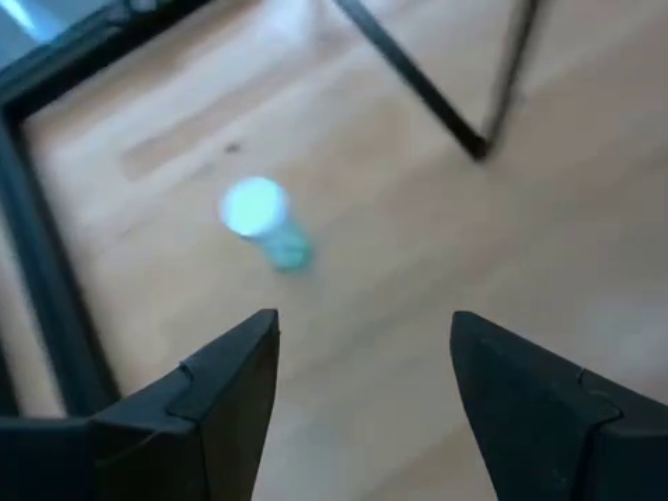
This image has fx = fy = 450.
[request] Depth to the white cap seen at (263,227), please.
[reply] About 18.0 cm
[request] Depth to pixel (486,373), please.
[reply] About 8.7 cm
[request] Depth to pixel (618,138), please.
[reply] About 22.8 cm
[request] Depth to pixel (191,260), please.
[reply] About 25.4 cm
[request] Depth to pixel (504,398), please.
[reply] About 8.1 cm
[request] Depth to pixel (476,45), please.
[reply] About 26.0 cm
